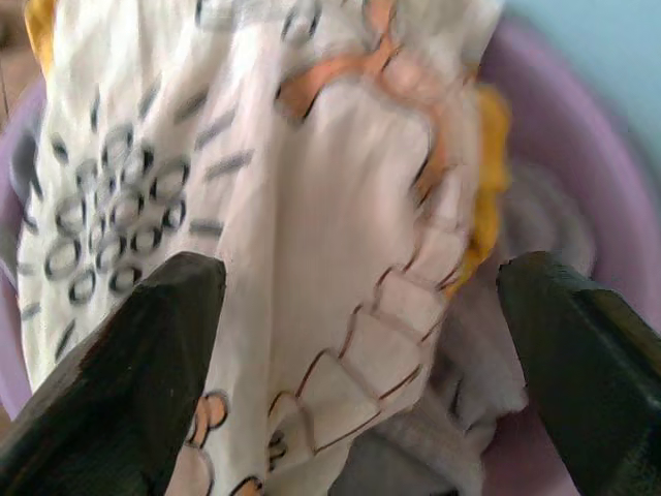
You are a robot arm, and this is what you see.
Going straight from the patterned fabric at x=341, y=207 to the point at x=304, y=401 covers 5.7 cm.
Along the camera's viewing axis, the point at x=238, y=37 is 12.7 cm out.
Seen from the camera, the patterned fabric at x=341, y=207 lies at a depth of 12.2 cm.
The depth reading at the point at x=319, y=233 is 12.1 cm.
